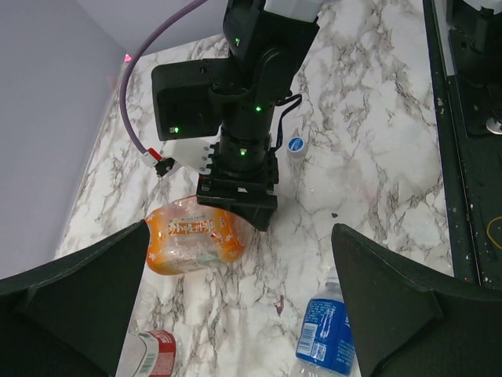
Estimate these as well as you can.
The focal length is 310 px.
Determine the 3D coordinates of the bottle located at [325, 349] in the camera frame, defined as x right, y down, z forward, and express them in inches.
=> (2.9, 6.4, 12.5)
